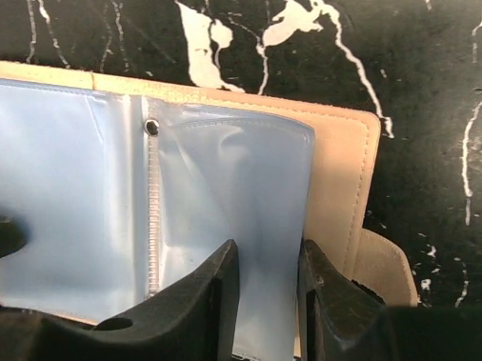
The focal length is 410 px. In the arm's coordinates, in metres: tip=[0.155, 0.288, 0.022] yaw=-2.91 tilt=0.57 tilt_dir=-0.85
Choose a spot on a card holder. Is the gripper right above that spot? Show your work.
Card holder: at (134, 177)
Spot straight below the gripper: (266, 249)
Gap right in the image ~ -0.049 m
Gap up in the image ~ 0.025 m
Image right, in the arm's axes = (cos(yaw), sin(yaw)) = (cos(-2.91), sin(-2.91)) = (-0.973, -0.230)
Image up, in the arm's axes = (-sin(yaw), cos(yaw)) = (0.230, -0.973)
Move = gap right * image right + gap up * image up = -0.049 * (-0.973, -0.230) + 0.025 * (0.230, -0.973) = (0.053, -0.013) m
Target = tip + move = (0.155, 0.288) + (0.053, -0.013) = (0.208, 0.275) m
Length of the move = sqrt(0.053**2 + (-0.013)**2) = 0.055 m
Lined up (within 0.02 m)? 0.055 >= 0.02, so no
